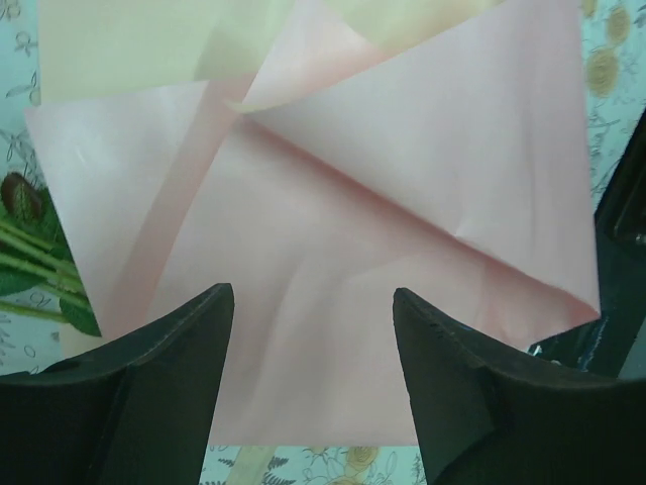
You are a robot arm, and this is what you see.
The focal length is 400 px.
The surface at [135, 211] or the surface at [470, 338]: which one is farther away from the camera? Reply in plain English.

It's the surface at [135, 211].

Report the depth value at the surface at [238, 90]. Give it in centimeters. Reply in plain English.

I'd say 23.1cm.

Give the depth of the surface at [178, 125] relative to the camera. Give it in centimeters. Reply in plain English.

It's roughly 22.3cm from the lens.

Would you say the surface at [479, 416] or the surface at [247, 53] is farther from the camera? Reply in plain English.

That would be the surface at [247, 53].

How far is the surface at [479, 416] from the surface at [135, 211], in centimeters? Reply in plain English.

My estimate is 20.6cm.

Depth to the surface at [240, 469], please. Give it in centimeters. Reply in plain English.

26.8cm, roughly.

